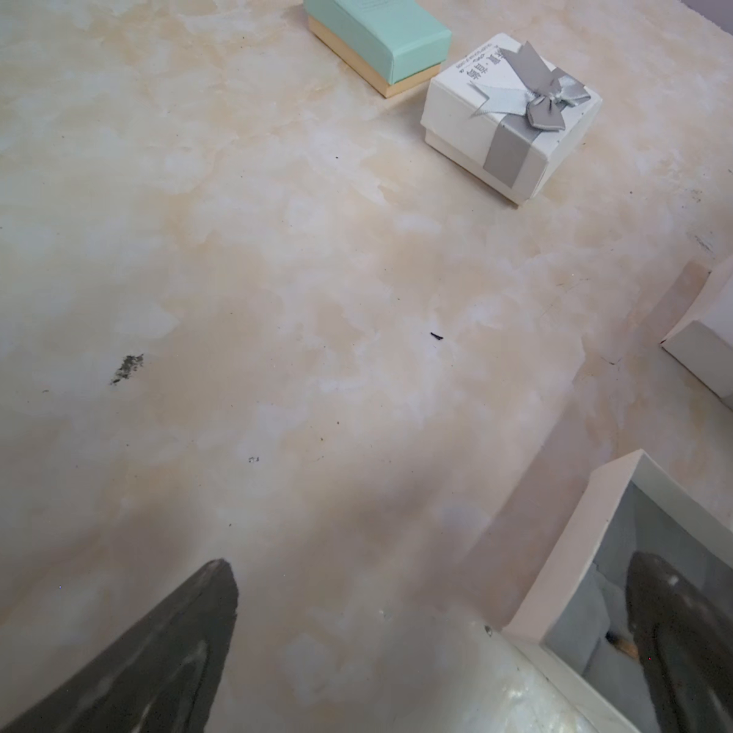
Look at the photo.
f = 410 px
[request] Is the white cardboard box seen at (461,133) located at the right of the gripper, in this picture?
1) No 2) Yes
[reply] 2) Yes
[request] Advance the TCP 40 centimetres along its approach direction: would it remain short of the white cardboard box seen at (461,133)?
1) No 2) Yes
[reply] 1) No
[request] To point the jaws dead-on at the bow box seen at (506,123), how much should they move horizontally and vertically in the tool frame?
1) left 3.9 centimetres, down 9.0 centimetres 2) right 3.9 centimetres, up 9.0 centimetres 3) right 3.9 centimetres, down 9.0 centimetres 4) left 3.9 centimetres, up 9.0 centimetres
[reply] 2) right 3.9 centimetres, up 9.0 centimetres
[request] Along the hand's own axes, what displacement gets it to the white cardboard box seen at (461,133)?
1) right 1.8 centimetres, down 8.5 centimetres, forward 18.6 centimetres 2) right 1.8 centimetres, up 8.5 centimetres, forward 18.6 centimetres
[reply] 2) right 1.8 centimetres, up 8.5 centimetres, forward 18.6 centimetres
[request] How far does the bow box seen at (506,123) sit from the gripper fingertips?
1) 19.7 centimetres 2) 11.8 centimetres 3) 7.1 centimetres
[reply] 1) 19.7 centimetres
